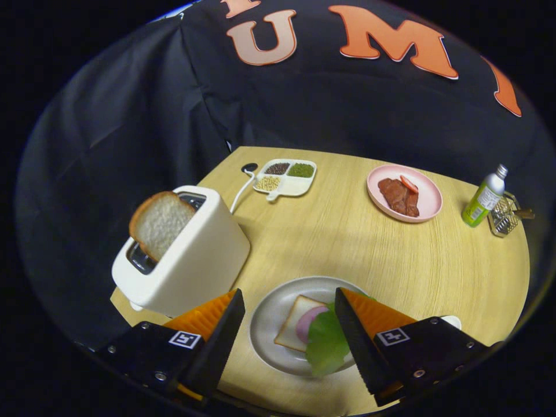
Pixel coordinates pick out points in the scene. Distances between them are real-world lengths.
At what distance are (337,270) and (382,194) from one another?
0.246 m

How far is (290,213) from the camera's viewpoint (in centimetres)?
43.1

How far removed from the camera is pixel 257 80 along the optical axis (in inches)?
23.58

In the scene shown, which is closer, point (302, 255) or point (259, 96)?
point (302, 255)

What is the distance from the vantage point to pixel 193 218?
0.229m

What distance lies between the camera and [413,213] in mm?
339

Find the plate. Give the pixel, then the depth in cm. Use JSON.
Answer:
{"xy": [267, 324], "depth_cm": 24.4}

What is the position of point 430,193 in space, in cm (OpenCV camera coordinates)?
(39.5, -5.2, 38.0)

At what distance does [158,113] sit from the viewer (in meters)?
0.658

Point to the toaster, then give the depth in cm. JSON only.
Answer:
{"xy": [186, 255], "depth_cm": 20.1}

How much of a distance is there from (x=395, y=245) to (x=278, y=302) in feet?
0.828

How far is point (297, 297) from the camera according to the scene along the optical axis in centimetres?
26.9

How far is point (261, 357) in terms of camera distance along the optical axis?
0.189m

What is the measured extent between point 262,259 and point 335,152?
56.4 centimetres

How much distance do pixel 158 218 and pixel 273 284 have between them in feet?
0.742

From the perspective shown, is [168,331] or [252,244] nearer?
[168,331]

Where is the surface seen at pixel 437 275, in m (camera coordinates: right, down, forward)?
(0.301, 0.144, 0.242)

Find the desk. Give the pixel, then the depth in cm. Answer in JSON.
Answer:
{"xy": [354, 243], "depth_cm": 34.3}

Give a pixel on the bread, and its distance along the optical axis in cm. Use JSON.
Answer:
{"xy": [293, 330], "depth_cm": 22.6}

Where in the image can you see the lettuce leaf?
[326, 343]

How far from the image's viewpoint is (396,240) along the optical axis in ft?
1.061

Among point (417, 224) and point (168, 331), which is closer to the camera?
point (168, 331)
